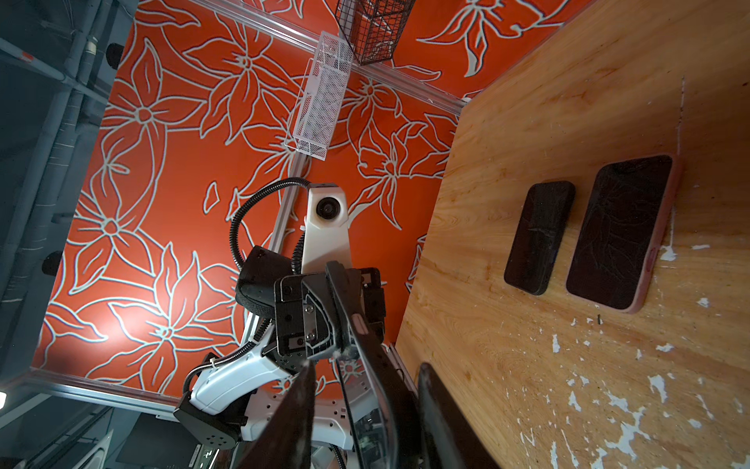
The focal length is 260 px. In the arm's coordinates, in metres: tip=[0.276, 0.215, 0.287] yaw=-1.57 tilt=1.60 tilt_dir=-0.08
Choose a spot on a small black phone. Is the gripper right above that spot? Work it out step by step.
Small black phone: at (539, 237)
Where the gripper would land: (376, 380)
Offset right in the picture ≈ 0.020 m
Offset up in the picture ≈ 0.266 m
Picture right, in the arm's axes = (cos(yaw), sin(yaw)) = (cos(-1.57), sin(-1.57)) = (0.001, -1.000)
Picture up, in the arm's axes = (-sin(yaw), cos(yaw)) = (1.000, 0.001)
Move = offset right × picture right + offset up × picture up = 0.020 × (0.001, -1.000) + 0.266 × (1.000, 0.001) = (0.266, -0.020) m
New position = tip + move = (0.276, 0.215) + (0.266, -0.020) = (0.542, 0.195) m
Distance to move = √(0.266² + (-0.020)²) = 0.267 m
Lined up (within 0.02 m)? 0.267 ≥ 0.02, so no
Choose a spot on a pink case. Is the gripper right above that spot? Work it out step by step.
Pink case: at (621, 231)
Where the gripper would land: (376, 380)
Offset right in the picture ≈ 0.070 m
Offset up in the picture ≈ 0.177 m
Picture right, in the arm's axes = (cos(yaw), sin(yaw)) = (cos(-1.57), sin(-1.57)) = (0.001, -1.000)
Picture up, in the arm's axes = (-sin(yaw), cos(yaw)) = (1.000, 0.001)
Move = offset right × picture right + offset up × picture up = 0.070 × (0.001, -1.000) + 0.177 × (1.000, 0.001) = (0.177, -0.070) m
New position = tip + move = (0.276, 0.215) + (0.177, -0.070) = (0.453, 0.145) m
Distance to move = √(0.177² + (-0.070)²) = 0.190 m
Lined up (within 0.02 m)? 0.190 ≥ 0.02, so no
